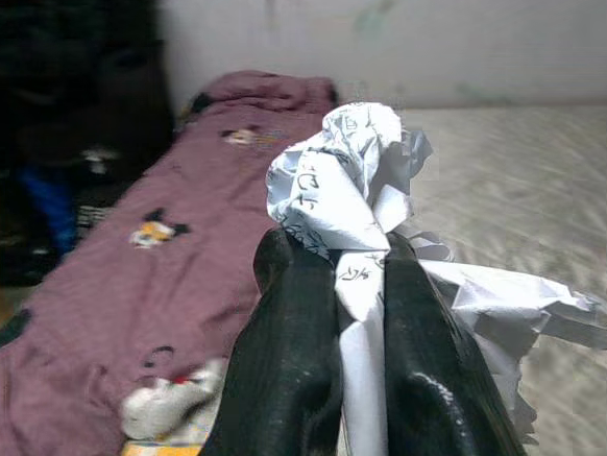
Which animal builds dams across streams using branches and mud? The beaver
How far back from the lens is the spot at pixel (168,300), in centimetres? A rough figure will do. 68 centimetres
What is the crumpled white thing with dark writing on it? A piece of paper
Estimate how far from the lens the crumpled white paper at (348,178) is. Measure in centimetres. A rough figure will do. 9 centimetres
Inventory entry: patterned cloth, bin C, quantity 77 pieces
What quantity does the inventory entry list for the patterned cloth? 77 pieces
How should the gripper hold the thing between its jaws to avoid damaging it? Gently, so it doesn't tear
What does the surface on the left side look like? It is covered by a dull maroon cloth with small cartoon-like prints.
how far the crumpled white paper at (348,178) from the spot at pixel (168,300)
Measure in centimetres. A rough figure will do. 65 centimetres
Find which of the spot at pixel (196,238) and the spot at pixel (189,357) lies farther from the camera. the spot at pixel (196,238)
